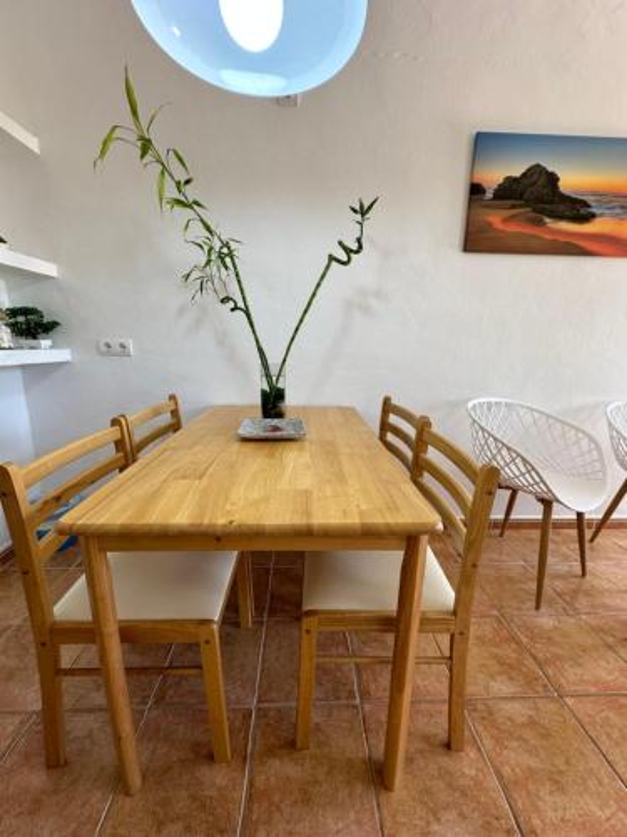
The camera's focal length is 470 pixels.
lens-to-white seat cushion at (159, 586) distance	4 ft.
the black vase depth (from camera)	5 ft.
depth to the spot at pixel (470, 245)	6 ft.
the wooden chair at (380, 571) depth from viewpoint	4 ft.
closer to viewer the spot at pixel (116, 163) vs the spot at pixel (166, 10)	The spot at pixel (166, 10).
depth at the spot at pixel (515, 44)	6 ft.
